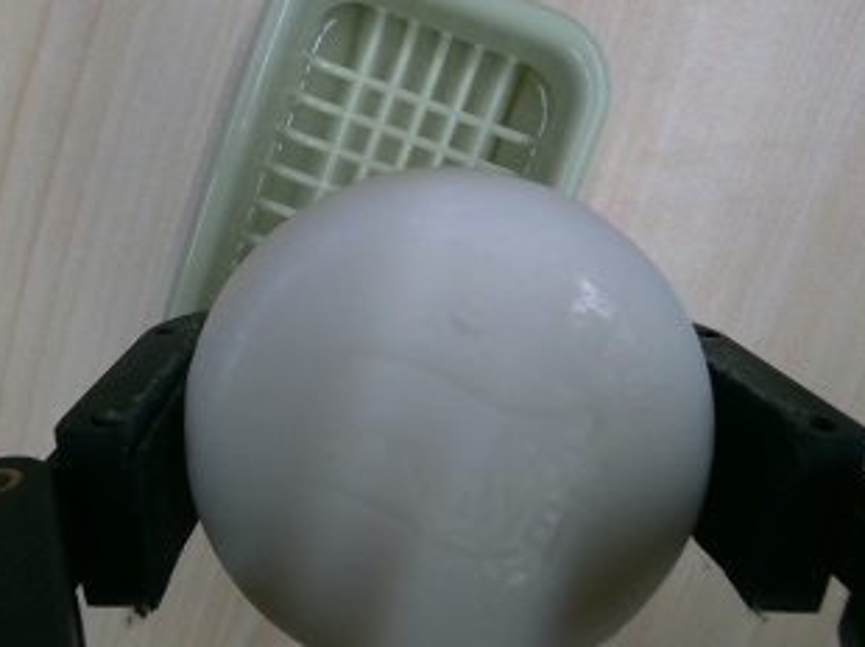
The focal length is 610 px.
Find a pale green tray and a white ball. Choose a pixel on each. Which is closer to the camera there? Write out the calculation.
Pale green tray: at (411, 71), depth ≈ 15.9 cm
White ball: at (450, 391), depth ≈ 6.5 cm
Depths: 6.5 < 15.9
Closer: white ball
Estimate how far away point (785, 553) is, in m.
0.069
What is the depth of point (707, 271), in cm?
17.5
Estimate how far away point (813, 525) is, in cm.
6.8
